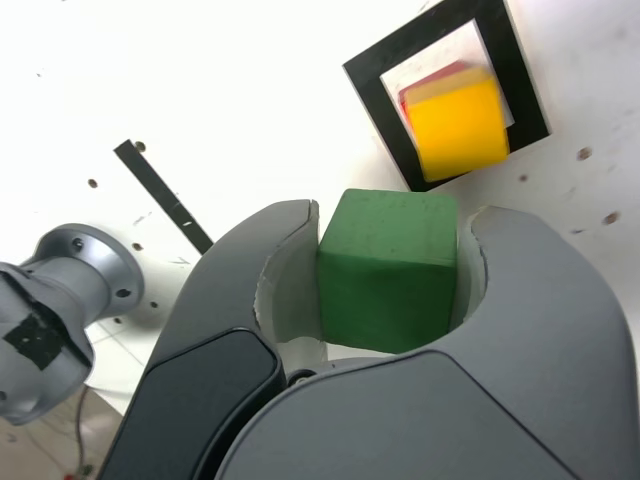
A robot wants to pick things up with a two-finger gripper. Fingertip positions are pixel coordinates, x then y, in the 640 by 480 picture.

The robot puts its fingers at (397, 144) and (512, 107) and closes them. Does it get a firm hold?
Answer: Yes

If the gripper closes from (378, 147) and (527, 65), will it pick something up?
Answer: Yes

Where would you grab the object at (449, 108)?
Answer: [[394, 139], [513, 99]]

